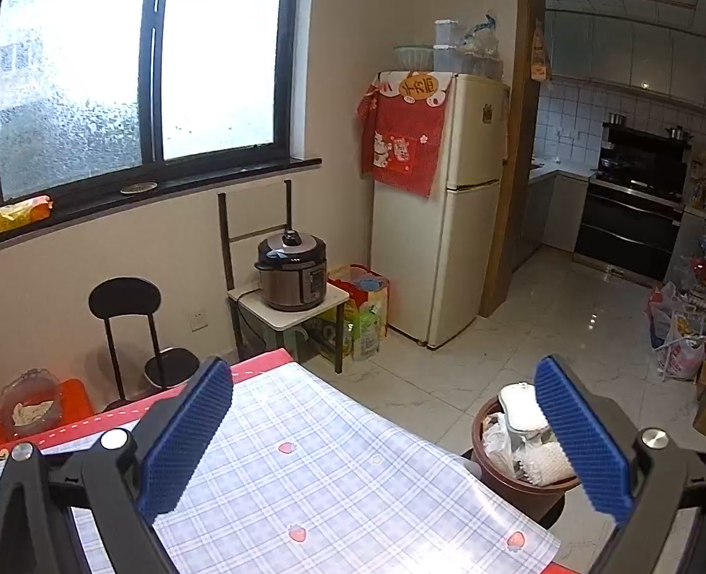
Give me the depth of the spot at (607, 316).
2.212 m.
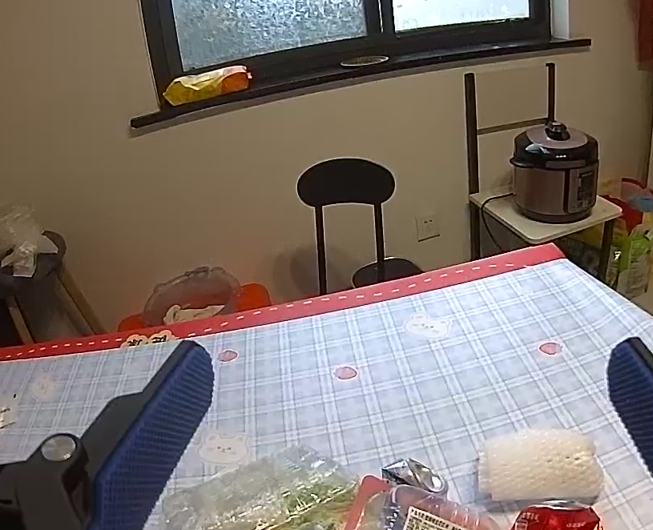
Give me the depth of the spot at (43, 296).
1.352 m.
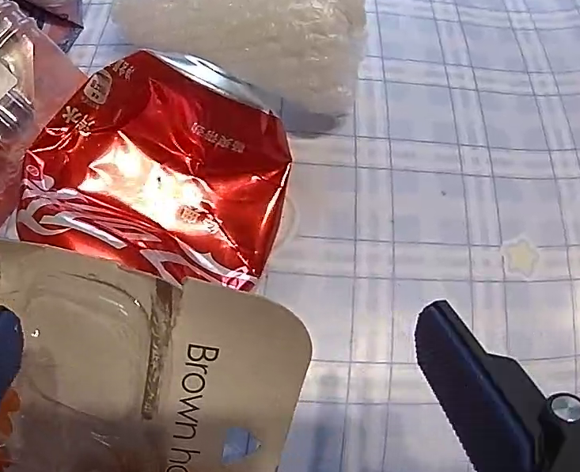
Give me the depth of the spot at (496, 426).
0.078 m.
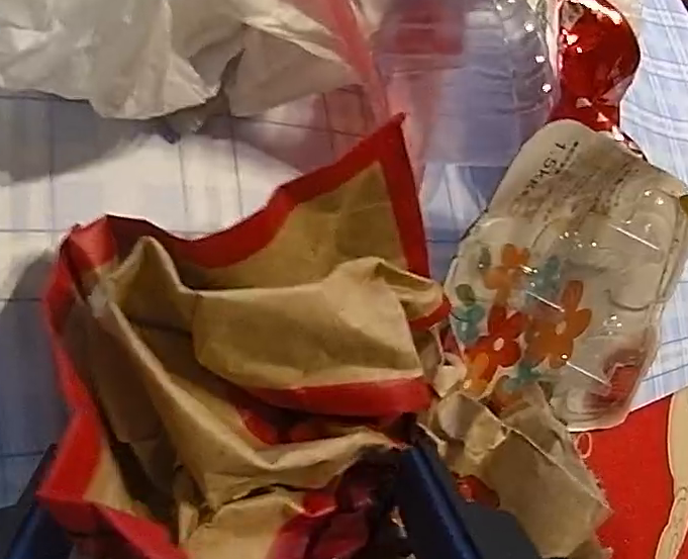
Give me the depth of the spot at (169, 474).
0.097 m.
